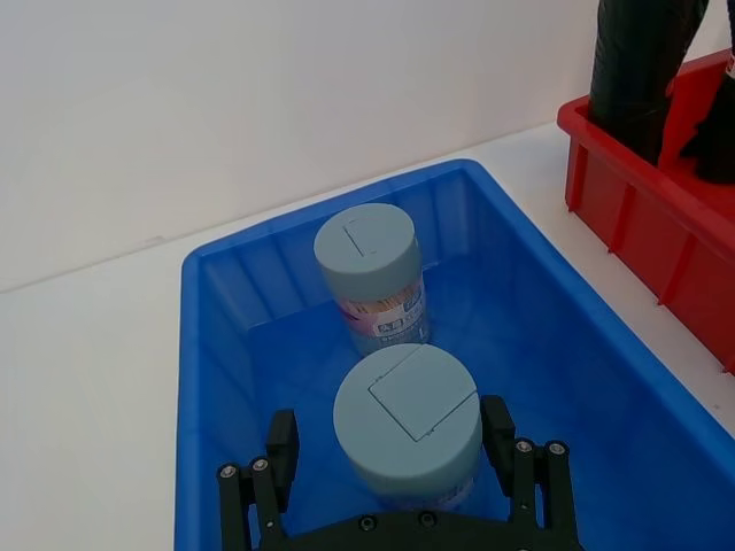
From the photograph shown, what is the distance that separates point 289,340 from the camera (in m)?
0.281

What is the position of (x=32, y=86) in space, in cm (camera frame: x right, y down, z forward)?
(-21.3, -11.5, 28.4)

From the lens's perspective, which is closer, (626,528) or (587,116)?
(626,528)

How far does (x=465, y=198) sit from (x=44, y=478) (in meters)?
0.288

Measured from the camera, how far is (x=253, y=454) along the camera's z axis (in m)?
0.216

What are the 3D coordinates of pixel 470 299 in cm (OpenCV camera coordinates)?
(6.2, 1.8, 27.8)

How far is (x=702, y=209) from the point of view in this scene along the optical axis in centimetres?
20.2

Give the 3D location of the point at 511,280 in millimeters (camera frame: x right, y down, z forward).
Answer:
(76, 6, 242)

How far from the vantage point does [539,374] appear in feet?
0.773

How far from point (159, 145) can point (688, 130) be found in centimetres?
37.2

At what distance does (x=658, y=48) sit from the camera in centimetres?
22.1

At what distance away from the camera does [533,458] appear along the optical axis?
15.2 centimetres

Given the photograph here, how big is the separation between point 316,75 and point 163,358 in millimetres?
223

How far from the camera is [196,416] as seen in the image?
17.4 cm

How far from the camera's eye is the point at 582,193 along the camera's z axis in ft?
0.996

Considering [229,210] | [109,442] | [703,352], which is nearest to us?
[703,352]

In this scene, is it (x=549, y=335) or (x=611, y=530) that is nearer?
(x=611, y=530)

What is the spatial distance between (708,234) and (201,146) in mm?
318

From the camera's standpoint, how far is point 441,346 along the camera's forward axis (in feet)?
0.859

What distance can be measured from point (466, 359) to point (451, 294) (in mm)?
47

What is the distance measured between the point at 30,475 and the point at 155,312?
117 millimetres

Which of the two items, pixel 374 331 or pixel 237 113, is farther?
pixel 237 113

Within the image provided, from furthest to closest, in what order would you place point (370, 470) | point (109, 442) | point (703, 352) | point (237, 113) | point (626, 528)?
point (237, 113), point (109, 442), point (703, 352), point (626, 528), point (370, 470)
